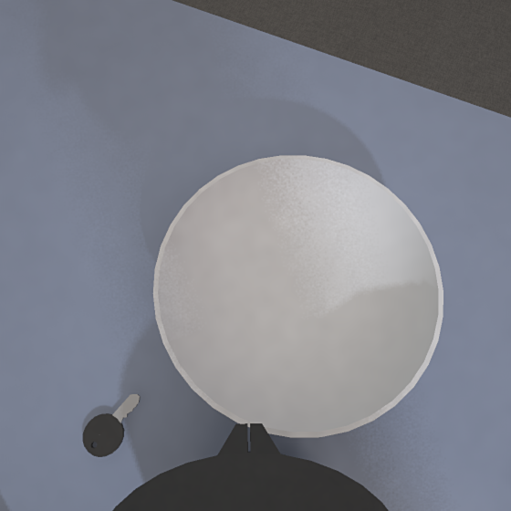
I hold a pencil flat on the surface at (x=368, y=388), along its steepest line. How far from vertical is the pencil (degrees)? 39
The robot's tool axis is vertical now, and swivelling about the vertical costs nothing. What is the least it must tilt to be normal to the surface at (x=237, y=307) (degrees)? 4
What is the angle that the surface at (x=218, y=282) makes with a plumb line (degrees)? 61
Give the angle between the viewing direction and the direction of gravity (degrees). 19
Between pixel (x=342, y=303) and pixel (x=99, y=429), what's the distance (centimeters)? 18.6
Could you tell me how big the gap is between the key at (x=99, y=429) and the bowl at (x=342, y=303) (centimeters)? 5.0
